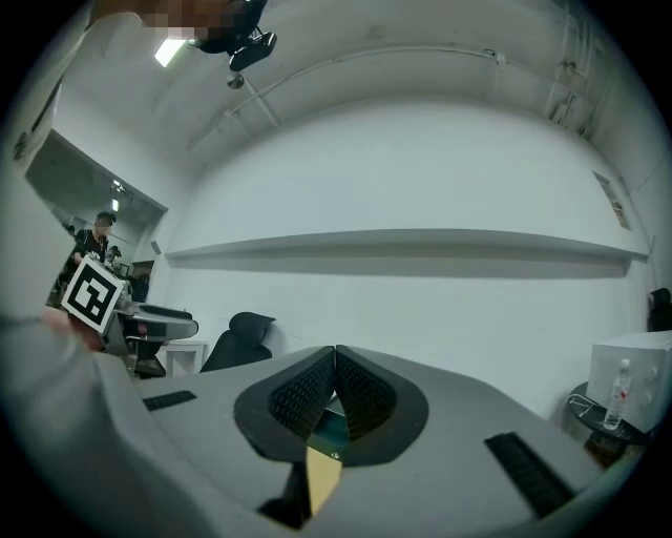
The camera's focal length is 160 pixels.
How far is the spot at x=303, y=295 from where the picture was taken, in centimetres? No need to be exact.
The depth is 83 centimetres.

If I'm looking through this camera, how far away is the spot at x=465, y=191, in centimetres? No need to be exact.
The depth is 57 centimetres.

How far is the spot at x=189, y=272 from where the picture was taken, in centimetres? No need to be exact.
Roughly 136 centimetres from the viewpoint.

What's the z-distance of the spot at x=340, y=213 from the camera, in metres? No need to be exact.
Roughly 0.73 metres.

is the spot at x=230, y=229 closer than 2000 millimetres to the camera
Yes.

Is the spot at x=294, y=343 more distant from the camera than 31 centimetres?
Yes.

